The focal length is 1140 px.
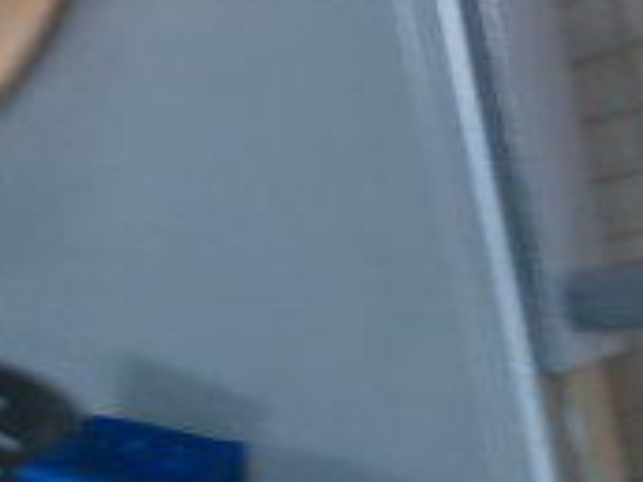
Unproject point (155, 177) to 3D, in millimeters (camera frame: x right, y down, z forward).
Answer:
(-41, -16, 285)

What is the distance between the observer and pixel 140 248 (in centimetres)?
29.0

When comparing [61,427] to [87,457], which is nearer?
[87,457]

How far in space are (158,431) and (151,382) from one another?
0.015m

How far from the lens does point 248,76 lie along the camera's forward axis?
0.269 metres

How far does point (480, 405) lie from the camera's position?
24.7cm

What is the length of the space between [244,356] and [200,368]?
0.046 ft

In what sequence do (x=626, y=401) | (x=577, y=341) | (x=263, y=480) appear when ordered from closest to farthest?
1. (x=577, y=341)
2. (x=263, y=480)
3. (x=626, y=401)

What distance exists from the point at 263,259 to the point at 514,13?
0.263 feet

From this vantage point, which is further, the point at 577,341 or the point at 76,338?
the point at 76,338

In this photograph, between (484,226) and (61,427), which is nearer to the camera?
(484,226)

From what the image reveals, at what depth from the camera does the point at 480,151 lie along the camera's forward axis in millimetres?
244

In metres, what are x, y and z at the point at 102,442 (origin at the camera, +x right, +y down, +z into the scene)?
(-0.052, 0.048, 0.270)

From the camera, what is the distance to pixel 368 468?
262 mm

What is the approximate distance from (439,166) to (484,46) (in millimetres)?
27

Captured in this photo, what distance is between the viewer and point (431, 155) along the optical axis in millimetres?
248

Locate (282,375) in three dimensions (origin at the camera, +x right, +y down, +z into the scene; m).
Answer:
(-0.009, 0.032, 0.271)

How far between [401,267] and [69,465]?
0.283 ft

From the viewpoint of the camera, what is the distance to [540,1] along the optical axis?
0.254 m

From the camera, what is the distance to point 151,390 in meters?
0.291

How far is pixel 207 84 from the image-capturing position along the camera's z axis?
0.900ft

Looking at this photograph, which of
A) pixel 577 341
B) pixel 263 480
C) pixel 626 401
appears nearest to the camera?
pixel 577 341

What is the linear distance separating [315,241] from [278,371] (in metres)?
0.033
